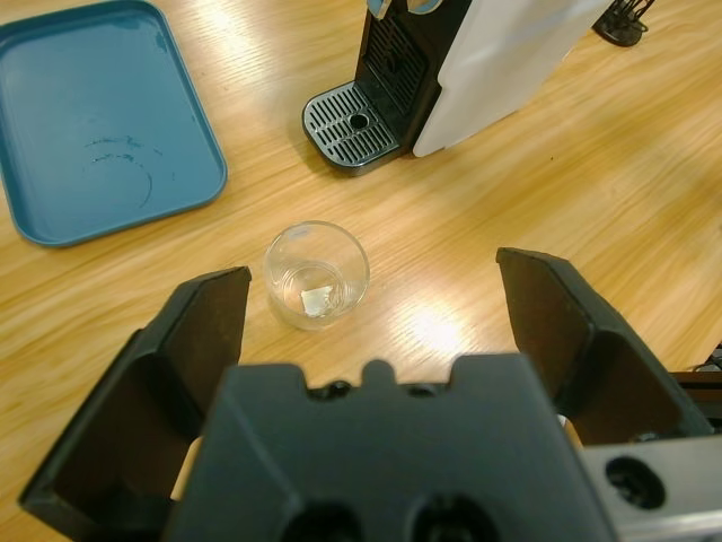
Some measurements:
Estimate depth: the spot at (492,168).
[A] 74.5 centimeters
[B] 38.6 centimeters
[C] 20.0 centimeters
B

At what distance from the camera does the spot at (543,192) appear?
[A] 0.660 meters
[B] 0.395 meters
B

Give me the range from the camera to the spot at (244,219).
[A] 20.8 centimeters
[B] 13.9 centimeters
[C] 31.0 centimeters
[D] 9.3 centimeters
C

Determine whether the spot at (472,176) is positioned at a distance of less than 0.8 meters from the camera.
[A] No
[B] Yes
B

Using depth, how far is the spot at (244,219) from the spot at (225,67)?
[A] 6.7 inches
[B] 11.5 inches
A

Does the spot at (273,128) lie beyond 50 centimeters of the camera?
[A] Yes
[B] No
B

